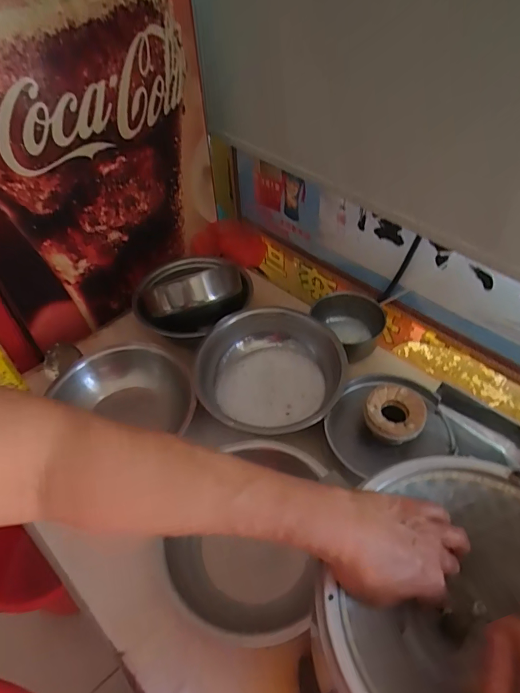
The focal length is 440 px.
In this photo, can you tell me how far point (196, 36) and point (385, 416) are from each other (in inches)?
37.15

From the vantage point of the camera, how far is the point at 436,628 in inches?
15.68

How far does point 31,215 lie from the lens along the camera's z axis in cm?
91.1

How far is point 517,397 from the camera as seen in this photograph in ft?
3.070

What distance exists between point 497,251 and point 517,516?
24.99 inches

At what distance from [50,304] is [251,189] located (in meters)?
0.641

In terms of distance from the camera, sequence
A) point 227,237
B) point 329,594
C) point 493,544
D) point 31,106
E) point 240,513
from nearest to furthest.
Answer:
point 240,513 < point 329,594 < point 493,544 < point 31,106 < point 227,237

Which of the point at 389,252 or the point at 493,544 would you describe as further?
the point at 389,252

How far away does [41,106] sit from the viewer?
0.835 meters

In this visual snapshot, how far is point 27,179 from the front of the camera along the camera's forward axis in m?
0.864

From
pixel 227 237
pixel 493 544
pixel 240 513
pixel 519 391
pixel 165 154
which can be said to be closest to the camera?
pixel 240 513

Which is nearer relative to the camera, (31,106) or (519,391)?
(31,106)

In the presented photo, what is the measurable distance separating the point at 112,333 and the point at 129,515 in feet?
3.009

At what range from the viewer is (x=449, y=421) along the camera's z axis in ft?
2.864

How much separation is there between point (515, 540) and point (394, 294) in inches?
27.54

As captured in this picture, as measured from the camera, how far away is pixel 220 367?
0.954 meters

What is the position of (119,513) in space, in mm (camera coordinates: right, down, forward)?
(-89, 105, 275)

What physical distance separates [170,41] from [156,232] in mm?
424

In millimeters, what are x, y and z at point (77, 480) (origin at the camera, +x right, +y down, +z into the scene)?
(-110, 81, 262)

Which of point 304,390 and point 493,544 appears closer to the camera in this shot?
point 493,544

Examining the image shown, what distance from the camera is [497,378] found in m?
0.947

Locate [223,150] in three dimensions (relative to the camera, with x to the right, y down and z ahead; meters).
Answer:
(-0.100, -0.537, 1.197)

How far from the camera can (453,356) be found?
100.0cm
